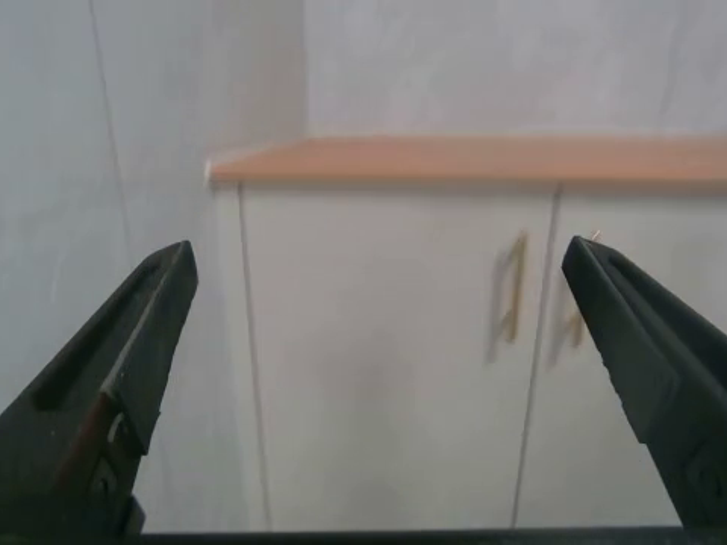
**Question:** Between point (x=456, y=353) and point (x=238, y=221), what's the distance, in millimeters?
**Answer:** 343 mm

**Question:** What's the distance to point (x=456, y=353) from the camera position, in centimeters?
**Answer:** 68.4 cm

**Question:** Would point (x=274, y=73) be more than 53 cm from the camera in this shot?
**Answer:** yes

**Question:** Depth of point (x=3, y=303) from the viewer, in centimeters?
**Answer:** 34.8 cm

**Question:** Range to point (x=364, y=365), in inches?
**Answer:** 27.5 in

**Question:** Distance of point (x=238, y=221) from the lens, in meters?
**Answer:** 0.639 m

